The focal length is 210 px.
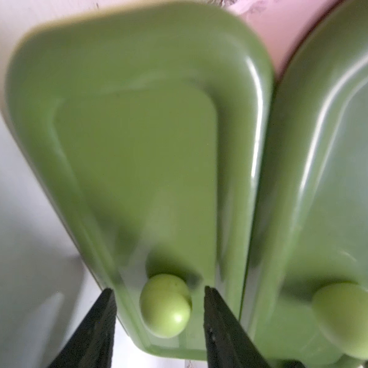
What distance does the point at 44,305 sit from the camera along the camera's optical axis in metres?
0.066

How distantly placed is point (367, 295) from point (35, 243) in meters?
0.123

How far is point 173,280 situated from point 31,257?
0.054 meters

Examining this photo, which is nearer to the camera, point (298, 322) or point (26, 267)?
point (26, 267)

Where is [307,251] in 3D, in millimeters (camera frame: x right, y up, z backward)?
(45, -23, -81)

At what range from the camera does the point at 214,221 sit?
73 millimetres

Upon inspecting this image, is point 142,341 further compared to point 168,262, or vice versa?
point 142,341

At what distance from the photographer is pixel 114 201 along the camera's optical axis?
6.8 centimetres

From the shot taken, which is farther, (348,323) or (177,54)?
(348,323)

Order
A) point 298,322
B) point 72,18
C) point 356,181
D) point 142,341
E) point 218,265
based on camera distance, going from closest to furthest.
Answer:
point 72,18, point 356,181, point 218,265, point 298,322, point 142,341

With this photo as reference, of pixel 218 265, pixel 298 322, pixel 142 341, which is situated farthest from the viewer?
pixel 142 341

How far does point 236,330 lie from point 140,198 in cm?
5.4

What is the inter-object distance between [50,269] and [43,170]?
0.114 ft

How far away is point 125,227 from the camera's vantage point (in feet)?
0.249

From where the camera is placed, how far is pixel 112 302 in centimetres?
8.0

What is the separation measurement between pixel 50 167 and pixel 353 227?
10.0cm

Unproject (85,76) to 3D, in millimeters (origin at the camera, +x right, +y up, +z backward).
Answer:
(-23, 24, -47)

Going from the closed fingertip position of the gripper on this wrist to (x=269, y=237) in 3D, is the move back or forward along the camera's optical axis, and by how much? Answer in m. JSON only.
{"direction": "back", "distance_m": 0.021}

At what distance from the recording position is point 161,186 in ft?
0.213

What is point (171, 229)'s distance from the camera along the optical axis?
0.076 m

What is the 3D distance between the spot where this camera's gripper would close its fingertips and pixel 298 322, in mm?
73

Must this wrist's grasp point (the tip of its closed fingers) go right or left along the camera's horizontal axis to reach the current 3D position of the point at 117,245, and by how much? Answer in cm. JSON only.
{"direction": "left", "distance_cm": 1.9}

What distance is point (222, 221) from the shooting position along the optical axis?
7.2cm

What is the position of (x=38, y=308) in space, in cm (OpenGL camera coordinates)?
(-4.8, -3.8, -6.4)

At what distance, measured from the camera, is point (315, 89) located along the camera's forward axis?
0.049 meters

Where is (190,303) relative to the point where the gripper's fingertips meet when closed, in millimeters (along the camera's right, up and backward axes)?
(11, 0, 4)

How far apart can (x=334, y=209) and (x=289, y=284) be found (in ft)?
0.128
